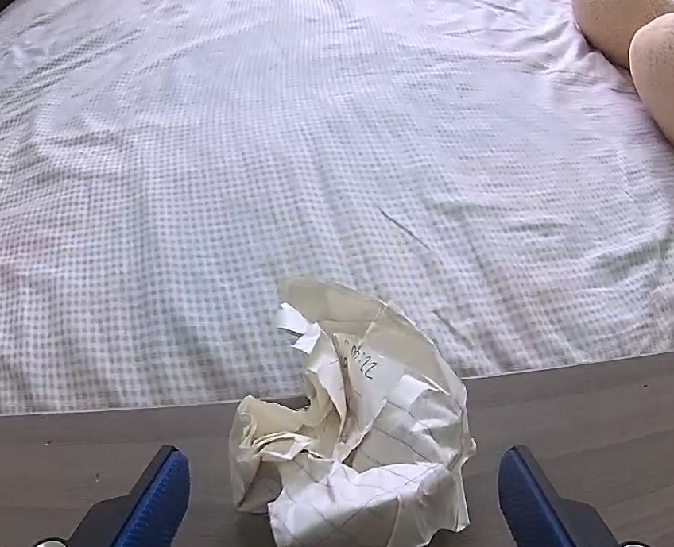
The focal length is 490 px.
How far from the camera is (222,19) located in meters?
0.585

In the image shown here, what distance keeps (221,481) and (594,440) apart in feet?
0.446

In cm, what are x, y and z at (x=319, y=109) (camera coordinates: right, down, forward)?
(-1.6, -15.2, 43.6)

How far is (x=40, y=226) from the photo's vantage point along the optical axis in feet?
1.123

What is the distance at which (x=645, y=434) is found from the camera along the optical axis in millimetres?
158

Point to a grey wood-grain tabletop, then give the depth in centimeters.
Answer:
(659, 433), 15.9 centimeters

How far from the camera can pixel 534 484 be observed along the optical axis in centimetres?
8.9

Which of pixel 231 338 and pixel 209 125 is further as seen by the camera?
pixel 209 125

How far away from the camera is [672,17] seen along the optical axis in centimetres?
37.8

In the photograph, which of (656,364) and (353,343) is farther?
(656,364)

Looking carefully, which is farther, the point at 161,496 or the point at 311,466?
the point at 311,466

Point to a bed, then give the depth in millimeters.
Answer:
(222,132), 413 millimeters

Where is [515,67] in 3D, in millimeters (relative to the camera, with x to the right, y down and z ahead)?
(214, -260, 536)

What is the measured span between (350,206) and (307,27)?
1.109 feet

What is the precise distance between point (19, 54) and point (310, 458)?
75.9 centimetres

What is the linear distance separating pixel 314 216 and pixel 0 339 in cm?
24.1

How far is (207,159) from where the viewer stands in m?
0.388

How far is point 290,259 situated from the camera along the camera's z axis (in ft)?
1.066

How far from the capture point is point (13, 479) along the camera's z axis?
0.459 ft
